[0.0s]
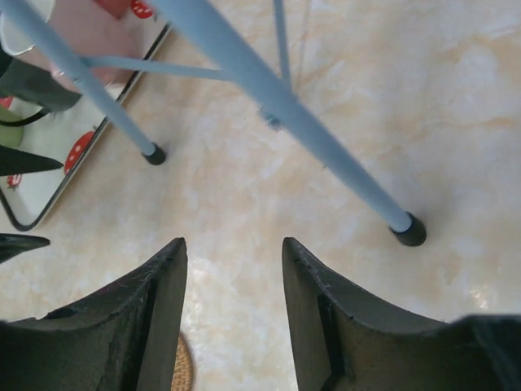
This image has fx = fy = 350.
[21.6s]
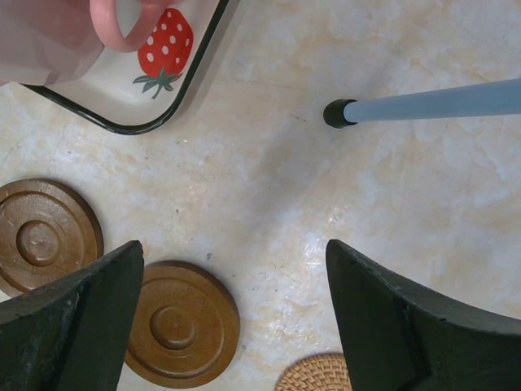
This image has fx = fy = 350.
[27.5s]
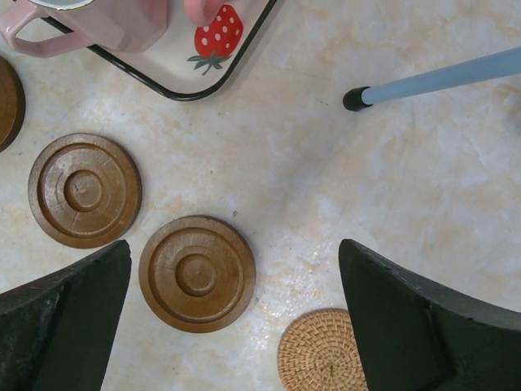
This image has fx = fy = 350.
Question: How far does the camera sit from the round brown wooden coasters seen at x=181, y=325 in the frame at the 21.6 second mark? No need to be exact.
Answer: 288 millimeters

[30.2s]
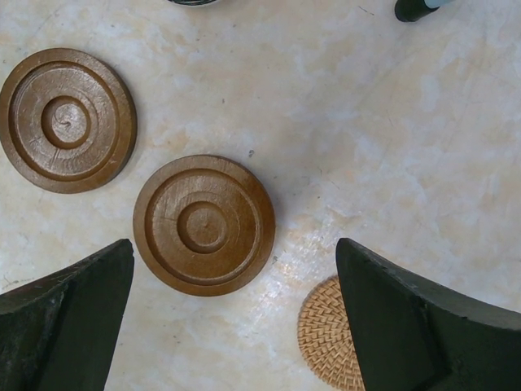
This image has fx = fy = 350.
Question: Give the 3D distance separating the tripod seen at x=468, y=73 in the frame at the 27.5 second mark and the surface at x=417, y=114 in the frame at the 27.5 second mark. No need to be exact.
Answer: 115 millimeters

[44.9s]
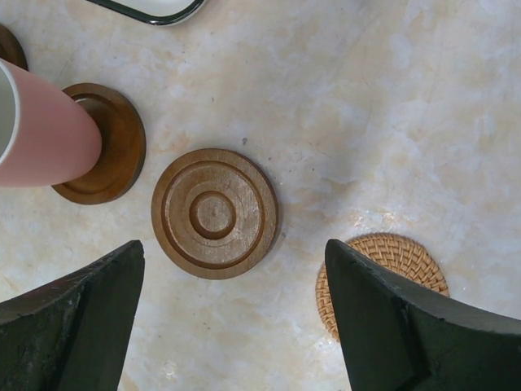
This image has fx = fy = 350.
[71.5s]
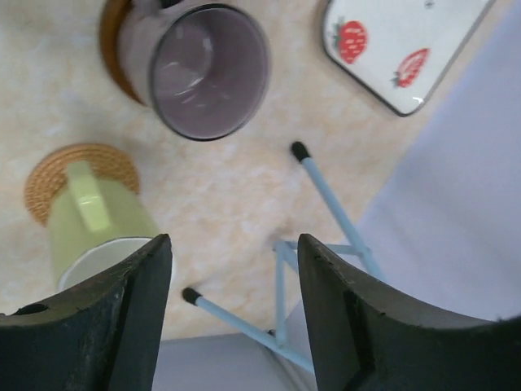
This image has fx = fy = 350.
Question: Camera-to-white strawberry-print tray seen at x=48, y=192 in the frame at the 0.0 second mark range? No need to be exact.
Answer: 433 millimeters

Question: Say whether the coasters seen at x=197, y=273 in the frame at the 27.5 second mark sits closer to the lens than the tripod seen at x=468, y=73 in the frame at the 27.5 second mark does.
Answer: no

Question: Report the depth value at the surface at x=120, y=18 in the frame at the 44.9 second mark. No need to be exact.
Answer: 305 millimeters

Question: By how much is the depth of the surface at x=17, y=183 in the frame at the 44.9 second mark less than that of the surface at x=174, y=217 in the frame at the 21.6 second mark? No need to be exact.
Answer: 59 millimeters

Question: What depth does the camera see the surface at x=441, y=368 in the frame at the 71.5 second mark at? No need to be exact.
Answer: 51 millimeters

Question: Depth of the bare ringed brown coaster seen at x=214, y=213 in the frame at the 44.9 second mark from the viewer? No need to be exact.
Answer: 295 millimeters

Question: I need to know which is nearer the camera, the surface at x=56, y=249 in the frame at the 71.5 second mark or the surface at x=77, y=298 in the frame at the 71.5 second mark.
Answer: the surface at x=77, y=298 in the frame at the 71.5 second mark

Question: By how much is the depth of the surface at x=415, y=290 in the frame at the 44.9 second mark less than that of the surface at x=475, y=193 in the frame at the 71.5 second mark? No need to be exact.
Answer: 478 millimeters

